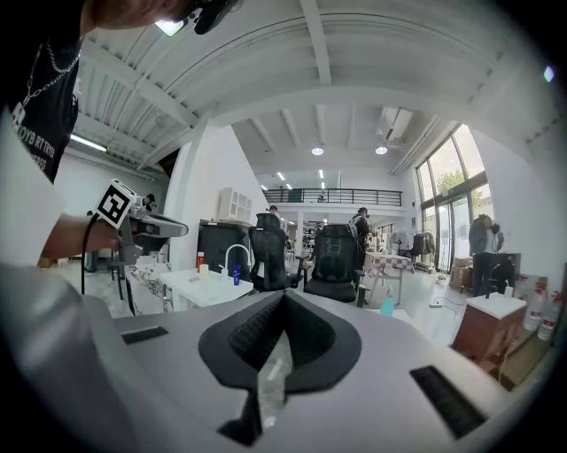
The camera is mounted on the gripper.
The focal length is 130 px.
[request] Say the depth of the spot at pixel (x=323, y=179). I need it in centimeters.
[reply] 708.9 cm
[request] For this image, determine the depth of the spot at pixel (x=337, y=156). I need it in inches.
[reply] 249.7 in
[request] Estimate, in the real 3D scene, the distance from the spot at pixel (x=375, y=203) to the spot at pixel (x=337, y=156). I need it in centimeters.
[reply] 310.5 cm
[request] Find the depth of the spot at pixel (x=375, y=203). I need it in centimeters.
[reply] 568.3 cm
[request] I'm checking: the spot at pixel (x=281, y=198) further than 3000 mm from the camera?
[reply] Yes
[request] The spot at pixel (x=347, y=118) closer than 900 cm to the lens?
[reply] Yes
